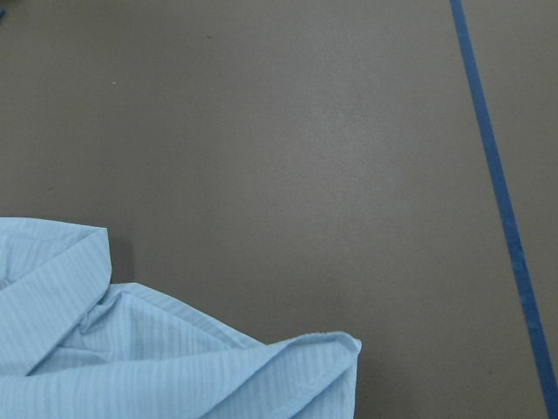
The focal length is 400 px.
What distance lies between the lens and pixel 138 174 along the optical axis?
0.972 ft

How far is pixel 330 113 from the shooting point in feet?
1.03

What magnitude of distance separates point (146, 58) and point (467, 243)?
28.7cm

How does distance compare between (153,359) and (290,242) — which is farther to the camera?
(290,242)

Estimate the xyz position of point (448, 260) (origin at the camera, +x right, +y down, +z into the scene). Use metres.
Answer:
(0.114, 0.035, 0.274)

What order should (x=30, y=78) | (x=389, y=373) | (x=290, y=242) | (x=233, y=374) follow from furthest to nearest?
(x=30, y=78)
(x=290, y=242)
(x=389, y=373)
(x=233, y=374)

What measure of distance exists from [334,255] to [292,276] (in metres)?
0.03

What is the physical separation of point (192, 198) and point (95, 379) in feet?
0.42

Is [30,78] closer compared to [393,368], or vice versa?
[393,368]

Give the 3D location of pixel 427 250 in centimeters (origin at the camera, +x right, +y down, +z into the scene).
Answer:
(10.1, 2.9, 27.6)

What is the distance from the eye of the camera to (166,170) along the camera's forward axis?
29.7 cm

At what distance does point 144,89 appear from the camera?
323mm

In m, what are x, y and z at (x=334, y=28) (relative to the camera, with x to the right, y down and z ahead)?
(0.047, -0.154, 0.346)

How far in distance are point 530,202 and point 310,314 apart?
0.586ft

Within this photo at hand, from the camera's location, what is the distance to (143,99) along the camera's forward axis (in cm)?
31.9

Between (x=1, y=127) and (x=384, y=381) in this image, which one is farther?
(x=1, y=127)

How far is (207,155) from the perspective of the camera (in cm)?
30.2

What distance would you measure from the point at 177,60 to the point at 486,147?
0.26 meters

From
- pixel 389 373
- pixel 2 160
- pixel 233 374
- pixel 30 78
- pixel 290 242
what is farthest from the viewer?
pixel 30 78

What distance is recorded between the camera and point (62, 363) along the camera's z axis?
0.25m

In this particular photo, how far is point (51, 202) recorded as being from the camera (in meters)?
0.29

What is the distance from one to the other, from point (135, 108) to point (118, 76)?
3.6 cm

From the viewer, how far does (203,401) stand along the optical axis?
22.6cm
